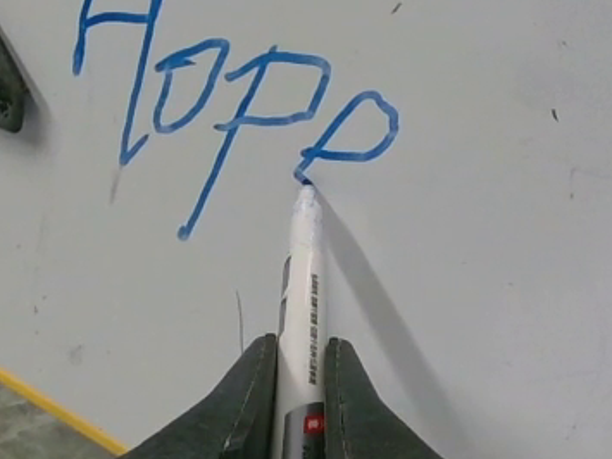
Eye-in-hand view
Which is the closer of the two, point [6, 320] or point [97, 49]?
=> point [97, 49]
What's the range from the camera to point [71, 214]?
=> 209 mm
Give me the depth of point [299, 402].
=> 120 mm
Let me know whether point [250, 145] is farther from the camera than 82 mm. Yes or no?
=> yes
